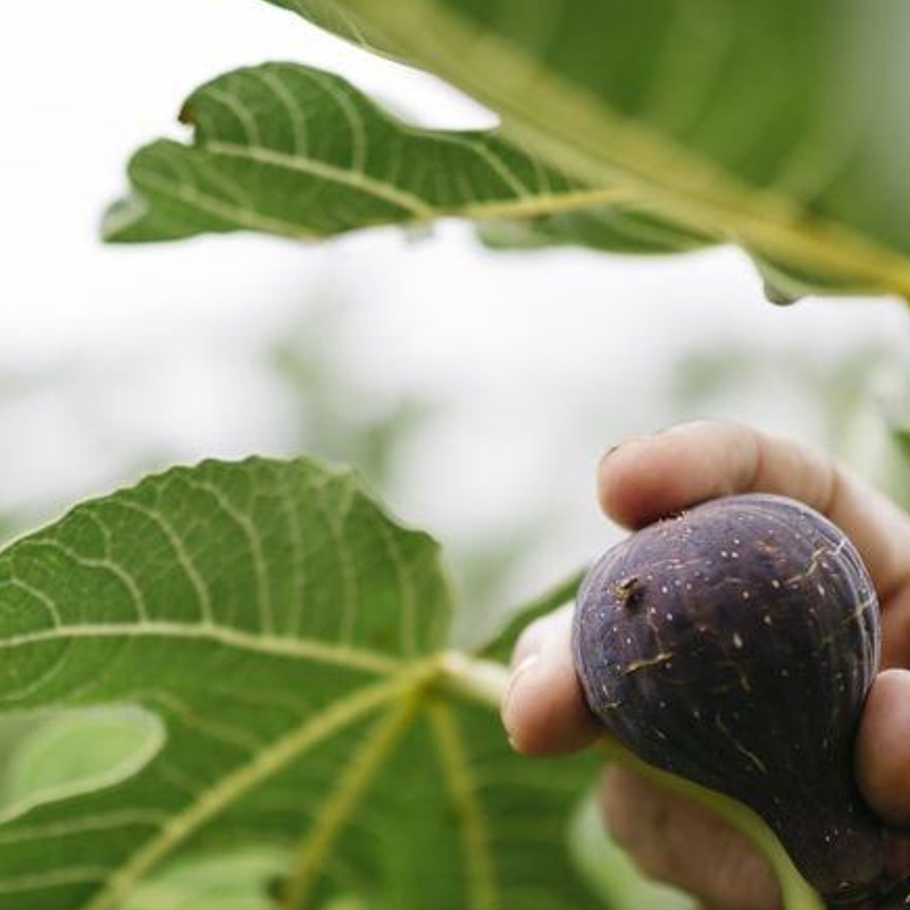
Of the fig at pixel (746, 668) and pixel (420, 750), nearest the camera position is the fig at pixel (746, 668).
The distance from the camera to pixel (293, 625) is 0.397 m.
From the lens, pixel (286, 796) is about 0.432 m away.
